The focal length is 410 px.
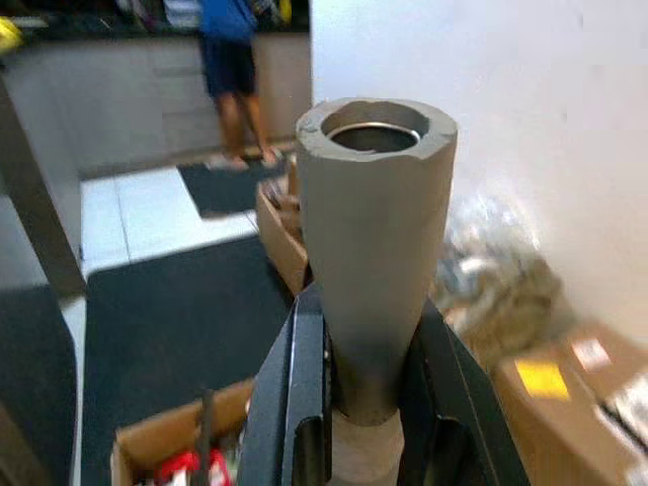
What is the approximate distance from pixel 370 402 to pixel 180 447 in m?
0.94

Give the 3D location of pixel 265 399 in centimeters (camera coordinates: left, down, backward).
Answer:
(1.0, 2.8, -7.2)

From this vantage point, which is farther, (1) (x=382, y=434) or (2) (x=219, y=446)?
(2) (x=219, y=446)

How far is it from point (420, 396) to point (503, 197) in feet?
3.57

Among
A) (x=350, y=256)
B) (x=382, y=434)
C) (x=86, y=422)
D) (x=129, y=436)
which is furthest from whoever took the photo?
(x=86, y=422)

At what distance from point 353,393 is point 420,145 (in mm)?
49

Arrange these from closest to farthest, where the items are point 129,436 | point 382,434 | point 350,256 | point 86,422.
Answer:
1. point 350,256
2. point 382,434
3. point 129,436
4. point 86,422

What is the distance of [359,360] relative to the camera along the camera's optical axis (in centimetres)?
7.3

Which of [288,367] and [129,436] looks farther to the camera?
[129,436]

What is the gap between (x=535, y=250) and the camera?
98.9cm

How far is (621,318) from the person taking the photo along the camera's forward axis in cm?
87.1

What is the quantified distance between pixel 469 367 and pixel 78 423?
1.22 m

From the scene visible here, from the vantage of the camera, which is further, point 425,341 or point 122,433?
point 122,433

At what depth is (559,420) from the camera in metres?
0.73

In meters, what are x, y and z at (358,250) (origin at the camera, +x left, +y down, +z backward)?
(-0.005, 0.002, -0.061)

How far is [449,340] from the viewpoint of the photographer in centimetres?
8.3

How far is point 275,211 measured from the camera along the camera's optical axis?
137.0 centimetres

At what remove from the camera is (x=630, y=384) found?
2.671 ft

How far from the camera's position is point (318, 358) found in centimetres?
7.0

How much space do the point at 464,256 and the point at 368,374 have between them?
915mm

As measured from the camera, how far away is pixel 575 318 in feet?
3.14

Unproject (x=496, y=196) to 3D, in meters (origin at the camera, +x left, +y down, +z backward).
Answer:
(-0.450, -0.107, -1.083)

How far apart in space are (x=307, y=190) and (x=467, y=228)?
0.98m
